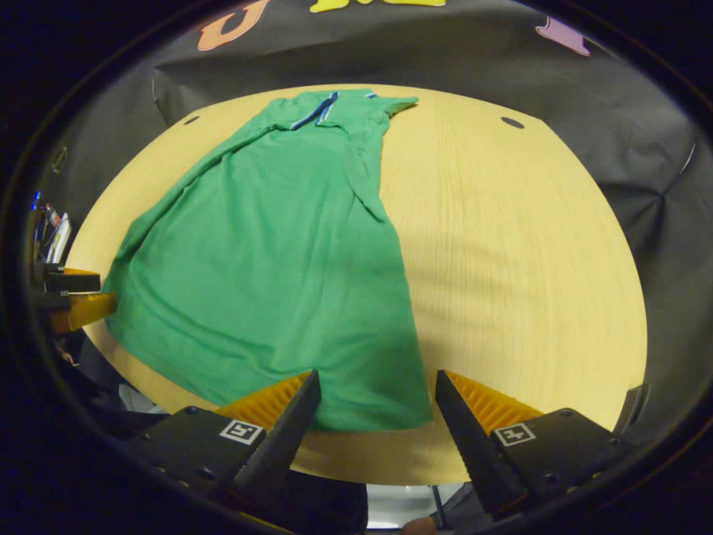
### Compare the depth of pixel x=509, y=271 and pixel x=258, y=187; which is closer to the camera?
pixel x=509, y=271

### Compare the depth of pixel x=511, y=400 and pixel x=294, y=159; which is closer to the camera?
pixel x=511, y=400

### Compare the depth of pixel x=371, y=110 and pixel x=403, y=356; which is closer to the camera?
pixel x=403, y=356

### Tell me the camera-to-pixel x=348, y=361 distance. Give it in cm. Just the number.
14.5

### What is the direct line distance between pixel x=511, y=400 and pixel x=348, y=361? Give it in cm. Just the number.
10.3

